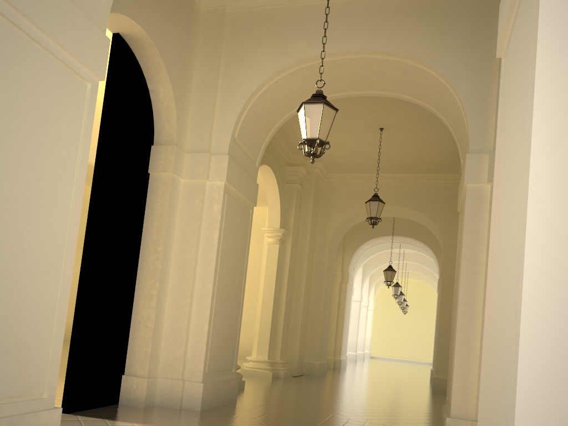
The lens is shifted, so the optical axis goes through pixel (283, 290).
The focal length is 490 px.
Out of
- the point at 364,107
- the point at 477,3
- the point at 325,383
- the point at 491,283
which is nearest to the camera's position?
the point at 491,283

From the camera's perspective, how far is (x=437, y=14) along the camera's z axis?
702 centimetres

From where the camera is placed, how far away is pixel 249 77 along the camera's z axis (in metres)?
7.75

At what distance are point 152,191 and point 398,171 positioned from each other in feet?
31.4

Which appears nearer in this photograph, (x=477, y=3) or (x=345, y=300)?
(x=477, y=3)

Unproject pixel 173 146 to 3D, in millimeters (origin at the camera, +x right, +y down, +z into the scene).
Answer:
(-1694, -2221, 7475)

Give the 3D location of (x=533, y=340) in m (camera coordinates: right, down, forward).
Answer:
(1.11, 0.22, 2.16)

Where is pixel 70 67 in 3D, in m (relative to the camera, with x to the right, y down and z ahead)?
(-1.91, -1.99, 4.35)

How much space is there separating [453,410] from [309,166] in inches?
408

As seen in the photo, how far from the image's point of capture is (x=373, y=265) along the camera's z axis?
2894 cm

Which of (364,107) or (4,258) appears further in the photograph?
(364,107)

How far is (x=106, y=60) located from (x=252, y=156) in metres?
4.18

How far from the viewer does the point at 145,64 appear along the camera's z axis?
7126 millimetres

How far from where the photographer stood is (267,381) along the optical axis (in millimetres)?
12462

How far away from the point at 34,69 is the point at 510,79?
3.61m

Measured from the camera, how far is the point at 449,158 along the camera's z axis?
13638 millimetres

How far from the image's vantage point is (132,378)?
23.7 feet

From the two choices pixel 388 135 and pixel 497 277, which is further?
pixel 388 135

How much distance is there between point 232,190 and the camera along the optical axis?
26.2 feet

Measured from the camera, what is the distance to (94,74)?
4.63 meters

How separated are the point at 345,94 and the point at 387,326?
34047 mm

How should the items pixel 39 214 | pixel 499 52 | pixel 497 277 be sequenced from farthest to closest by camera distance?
1. pixel 39 214
2. pixel 499 52
3. pixel 497 277

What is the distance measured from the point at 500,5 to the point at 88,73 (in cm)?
359
